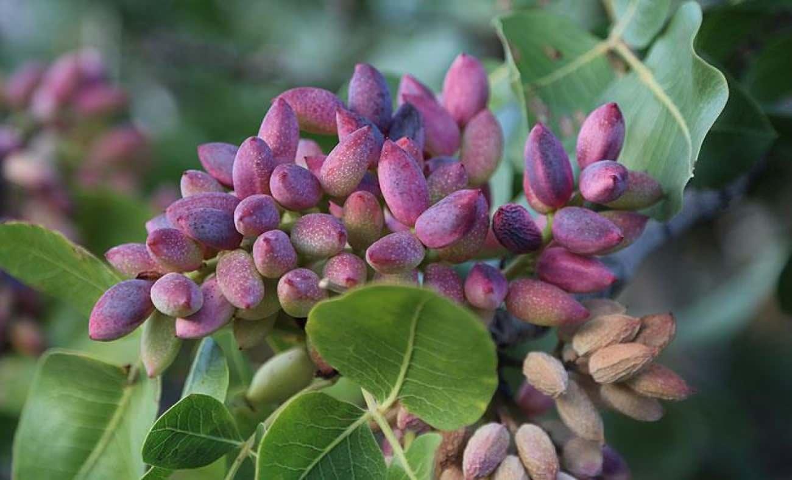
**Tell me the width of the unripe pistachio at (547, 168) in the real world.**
1.2 centimetres

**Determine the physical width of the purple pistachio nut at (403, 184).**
1.1 centimetres

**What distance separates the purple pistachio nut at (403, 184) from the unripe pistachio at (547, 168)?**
4.3 centimetres

